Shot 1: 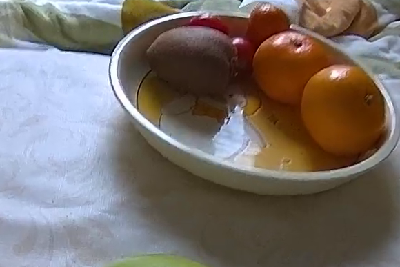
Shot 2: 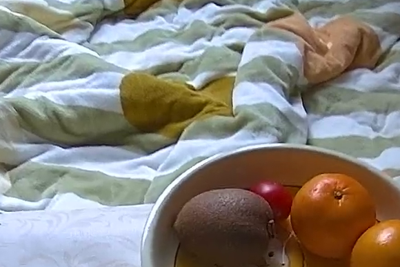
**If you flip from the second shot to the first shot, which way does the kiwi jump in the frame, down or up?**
Up

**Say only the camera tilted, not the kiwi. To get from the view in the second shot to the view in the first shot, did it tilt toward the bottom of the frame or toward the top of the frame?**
Toward the bottom of the frame

